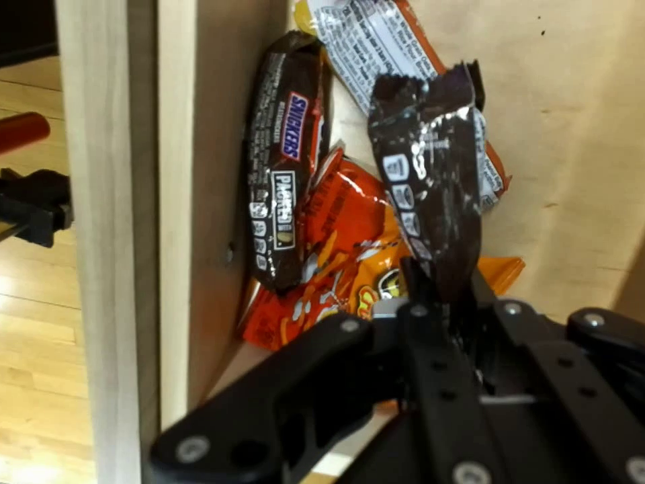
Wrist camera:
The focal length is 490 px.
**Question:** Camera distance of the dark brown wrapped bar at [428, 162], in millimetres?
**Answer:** 123

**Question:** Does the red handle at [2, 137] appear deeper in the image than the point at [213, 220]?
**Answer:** Yes

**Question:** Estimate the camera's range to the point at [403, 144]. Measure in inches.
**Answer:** 4.8

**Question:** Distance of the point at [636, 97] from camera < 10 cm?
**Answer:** No

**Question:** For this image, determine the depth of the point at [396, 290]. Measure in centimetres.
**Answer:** 22.9

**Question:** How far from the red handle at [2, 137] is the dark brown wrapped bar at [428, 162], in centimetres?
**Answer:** 30.9

